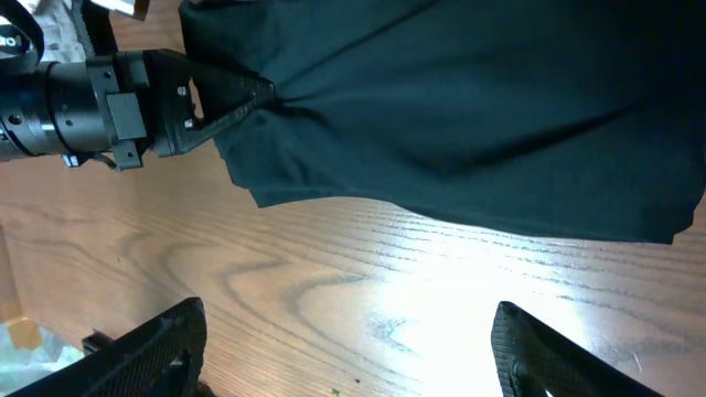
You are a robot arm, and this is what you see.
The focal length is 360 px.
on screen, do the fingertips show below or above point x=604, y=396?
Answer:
The fingertips appear above point x=604, y=396 in the photo.
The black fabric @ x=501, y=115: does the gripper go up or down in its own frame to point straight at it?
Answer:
It's up.
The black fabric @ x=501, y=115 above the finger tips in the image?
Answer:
Yes.
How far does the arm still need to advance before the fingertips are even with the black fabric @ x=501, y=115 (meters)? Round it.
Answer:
Estimated 0.14m.
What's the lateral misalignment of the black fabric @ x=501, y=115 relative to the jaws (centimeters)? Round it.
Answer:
My estimate is 9cm right.
